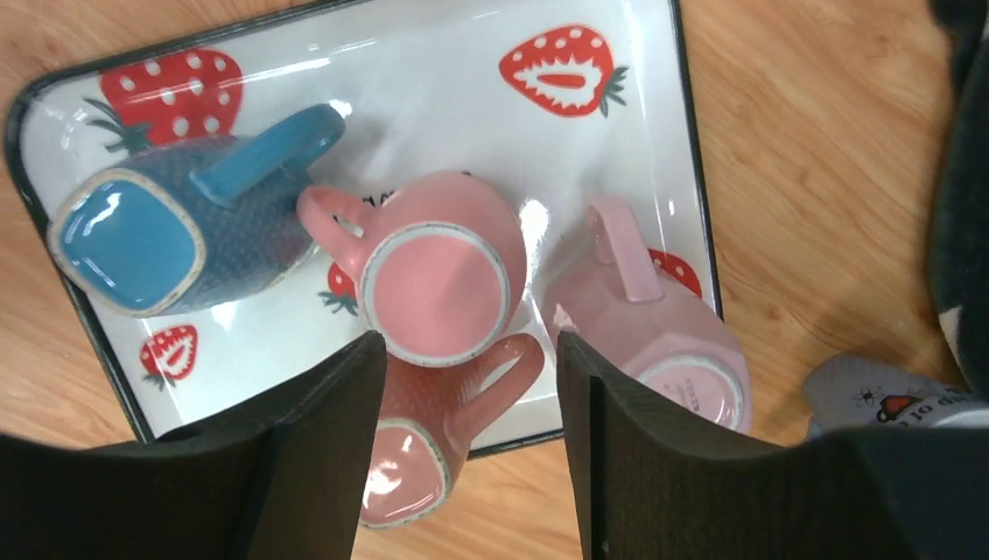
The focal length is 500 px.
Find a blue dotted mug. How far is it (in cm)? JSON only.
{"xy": [176, 232], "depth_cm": 18.0}
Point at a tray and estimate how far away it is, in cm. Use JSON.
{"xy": [451, 93], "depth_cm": 26.9}
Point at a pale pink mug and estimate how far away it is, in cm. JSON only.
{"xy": [616, 300], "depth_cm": 22.0}
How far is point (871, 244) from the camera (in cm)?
30.0
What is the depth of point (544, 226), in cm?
28.8
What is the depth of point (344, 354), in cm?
12.2
